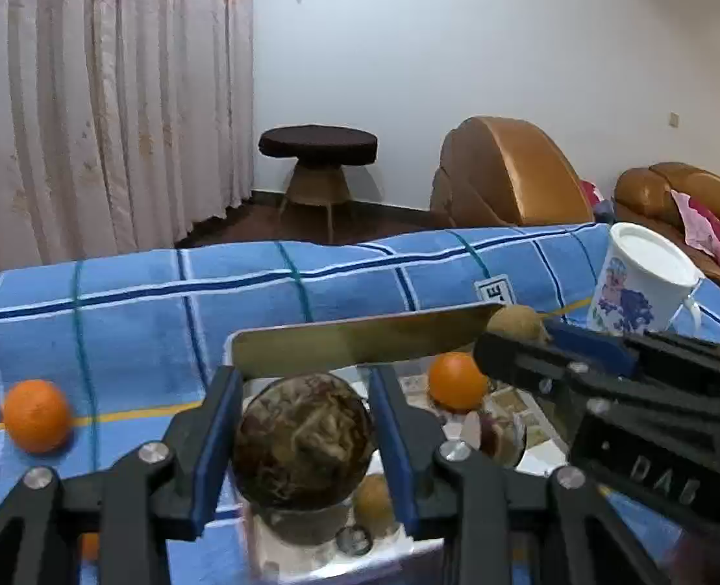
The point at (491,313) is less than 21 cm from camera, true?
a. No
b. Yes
a. No
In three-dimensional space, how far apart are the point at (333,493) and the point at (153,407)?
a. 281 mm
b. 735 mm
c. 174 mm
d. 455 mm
c. 174 mm
